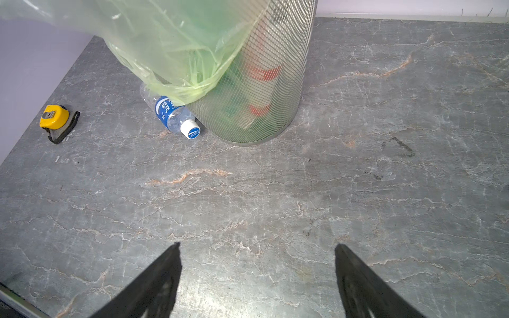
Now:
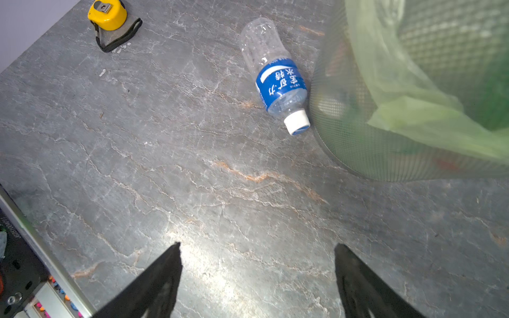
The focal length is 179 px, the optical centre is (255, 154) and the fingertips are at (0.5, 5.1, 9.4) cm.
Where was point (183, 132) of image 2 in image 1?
[122, 172]
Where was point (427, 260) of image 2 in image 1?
[308, 180]
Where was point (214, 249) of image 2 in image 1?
[159, 244]
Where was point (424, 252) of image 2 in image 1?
[304, 175]
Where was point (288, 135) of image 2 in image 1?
[194, 141]
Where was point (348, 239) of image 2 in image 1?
[252, 191]
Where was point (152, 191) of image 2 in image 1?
[107, 224]
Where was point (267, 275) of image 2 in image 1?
[201, 244]
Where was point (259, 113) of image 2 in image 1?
[172, 136]
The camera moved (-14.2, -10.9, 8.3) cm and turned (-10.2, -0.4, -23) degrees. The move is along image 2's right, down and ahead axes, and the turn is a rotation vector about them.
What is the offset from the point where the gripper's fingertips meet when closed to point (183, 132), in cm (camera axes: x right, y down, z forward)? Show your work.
Same point in image 1: (122, 172)
Lens distortion: small
Without the rotation = (122, 172) rotated by (10.2, 0.4, 23) degrees = (131, 87)
Disparity in x = 131 − 183 = -52 px
Pixels from centre = 131 − 255 = -124 px
Depth = (focal length × move right − pixels from centre × move ahead) ÷ disparity = (179 × (-14.2) − (-124) × 8.3) ÷ (-52) = (-2541.8 − (-1029.2)) ÷ (-52) = -1512.6 ÷ (-52) = 29.1 cm
Right of the camera ≈ -11.7 cm
Down from the camera ≈ -3.4 cm
From the fingertips = (right, down, depth) − fingertips = (-11.7, -3.4, 29.1) − (0.5, 5.1, 9.4) = (-12.2, -8.5, 19.7) cm
Would the fingertips close on that exact spot? no
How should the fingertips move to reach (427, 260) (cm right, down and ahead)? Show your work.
Same point in image 1: (308, 180)
Lens distortion: small
Without the rotation = (308, 180) rotated by (10.2, 0.4, 23) degrees = (300, 167)
Disparity in x = 300 − 427 = -127 px
Pixels from centre = 300 − 255 = 45 px
Depth = (focal length × move right − pixels from centre × move ahead) ÷ disparity = (179 × (-14.2) − 45 × 8.3) ÷ (-127) = (-2541.8 − 373.5) ÷ (-127) = -2915.3 ÷ (-127) = 23.0 cm
Right of the camera ≈ 22.2 cm
Down from the camera ≈ 12.9 cm
From the fingertips = (right, down, depth) − fingertips = (22.2, 12.9, 23.0) − (0.5, 5.1, 9.4) = (21.7, 7.8, 13.6) cm
Would the fingertips close on that exact spot? no
